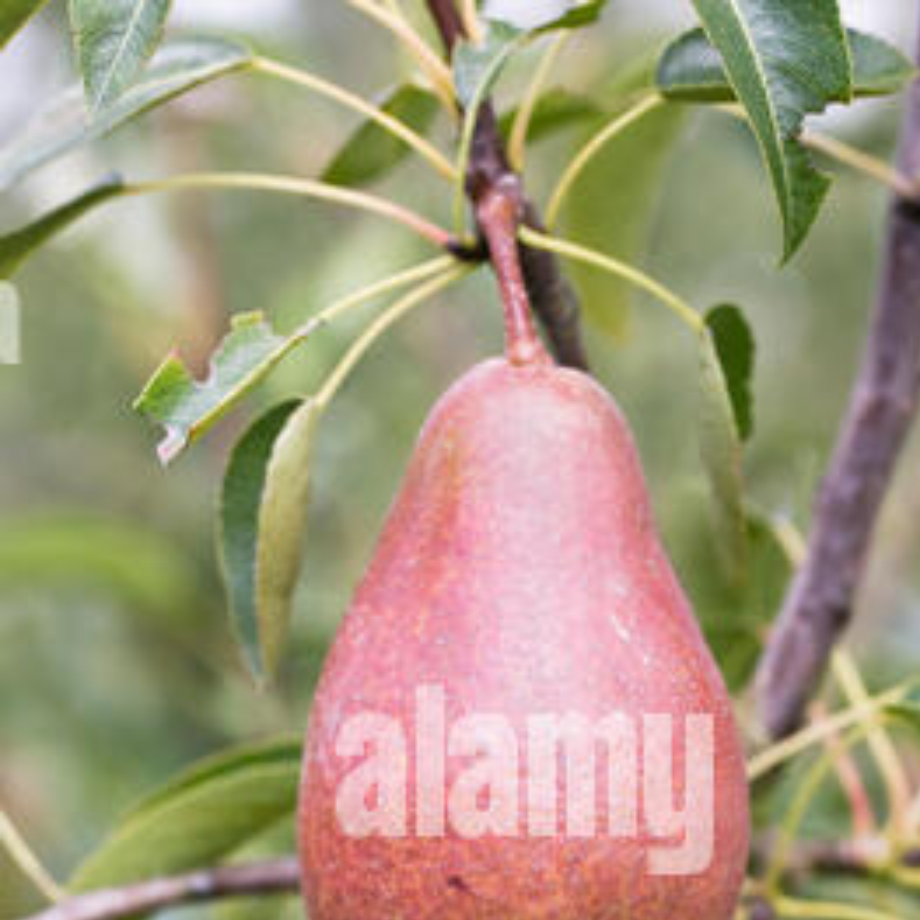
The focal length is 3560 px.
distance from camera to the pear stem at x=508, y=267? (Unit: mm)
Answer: 534 mm
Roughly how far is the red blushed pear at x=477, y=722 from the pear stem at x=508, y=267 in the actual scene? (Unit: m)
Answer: 0.072 m
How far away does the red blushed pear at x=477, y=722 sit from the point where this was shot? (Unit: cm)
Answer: 51.5 cm
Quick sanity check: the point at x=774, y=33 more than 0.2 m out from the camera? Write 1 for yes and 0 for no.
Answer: 1
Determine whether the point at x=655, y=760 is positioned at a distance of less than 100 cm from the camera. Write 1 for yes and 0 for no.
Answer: 1
